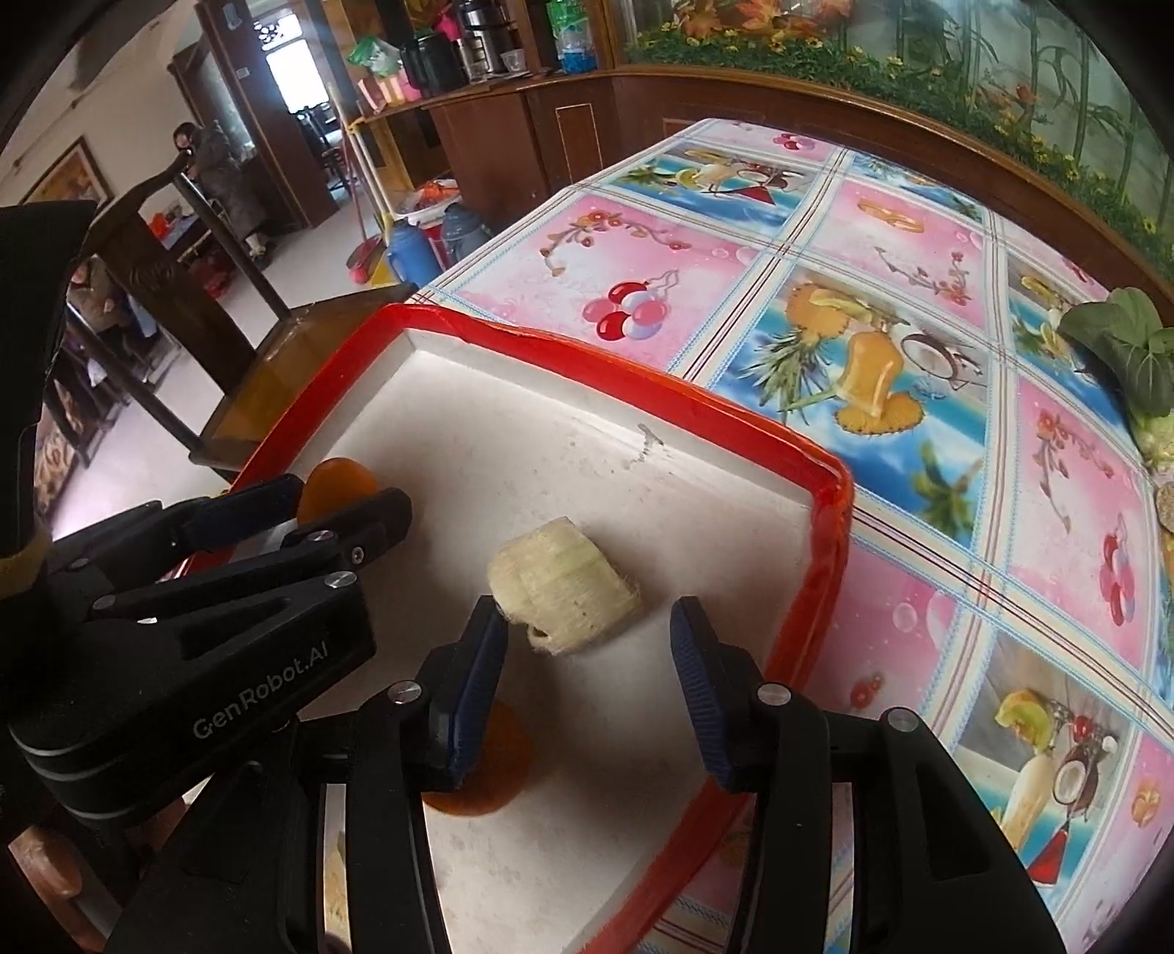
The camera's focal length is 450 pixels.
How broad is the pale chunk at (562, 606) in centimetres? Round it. 3
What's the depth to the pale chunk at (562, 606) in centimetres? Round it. 10
